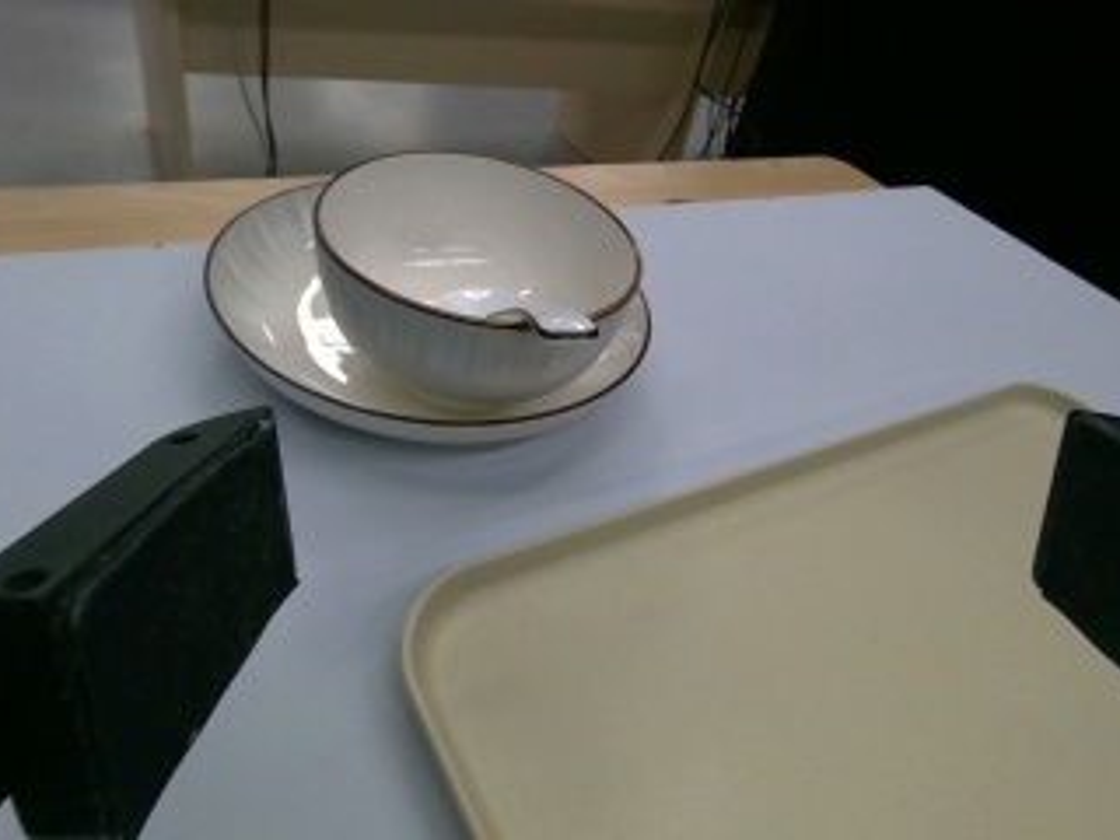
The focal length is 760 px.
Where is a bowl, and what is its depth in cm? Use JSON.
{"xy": [463, 243], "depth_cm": 31.7}
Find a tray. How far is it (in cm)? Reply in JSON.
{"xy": [778, 659], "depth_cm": 24.5}
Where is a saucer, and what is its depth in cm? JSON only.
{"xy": [260, 285], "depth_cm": 31.2}
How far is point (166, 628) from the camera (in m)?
0.067
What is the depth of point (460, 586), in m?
0.229
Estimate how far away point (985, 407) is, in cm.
37.9
